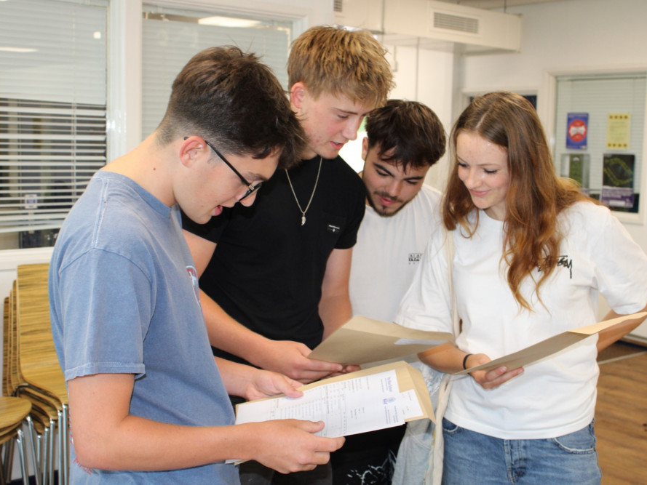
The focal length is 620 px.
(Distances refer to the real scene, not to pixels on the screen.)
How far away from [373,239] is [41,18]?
221 centimetres

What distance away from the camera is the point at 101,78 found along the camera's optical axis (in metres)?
3.33

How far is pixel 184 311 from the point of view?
1.08 metres

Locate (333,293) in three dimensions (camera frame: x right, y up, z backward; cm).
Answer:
(3, -16, -199)

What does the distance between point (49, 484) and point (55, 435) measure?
438 millimetres

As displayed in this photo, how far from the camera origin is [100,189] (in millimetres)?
969

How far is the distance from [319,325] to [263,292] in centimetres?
27

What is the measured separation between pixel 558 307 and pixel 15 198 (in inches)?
110

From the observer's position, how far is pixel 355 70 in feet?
5.50

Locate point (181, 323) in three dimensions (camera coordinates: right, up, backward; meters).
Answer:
(-0.24, -0.14, -1.06)

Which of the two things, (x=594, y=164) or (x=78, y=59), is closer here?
(x=78, y=59)

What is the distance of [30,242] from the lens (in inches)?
130

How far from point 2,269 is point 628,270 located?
9.41 feet

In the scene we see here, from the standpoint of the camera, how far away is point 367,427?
3.92 ft

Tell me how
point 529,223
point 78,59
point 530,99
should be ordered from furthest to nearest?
point 530,99 > point 78,59 > point 529,223

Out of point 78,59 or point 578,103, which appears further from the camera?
point 578,103

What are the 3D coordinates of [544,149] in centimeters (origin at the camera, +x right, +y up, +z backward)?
(58, 24, -162)

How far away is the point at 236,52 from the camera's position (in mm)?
1143

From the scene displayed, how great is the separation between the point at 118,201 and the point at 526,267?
1.03 meters

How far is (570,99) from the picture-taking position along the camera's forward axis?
641 cm

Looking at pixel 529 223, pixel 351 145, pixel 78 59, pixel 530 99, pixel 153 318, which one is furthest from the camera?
pixel 530 99

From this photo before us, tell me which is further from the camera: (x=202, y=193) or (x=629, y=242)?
(x=629, y=242)

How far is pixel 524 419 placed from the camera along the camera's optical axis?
1.55 metres
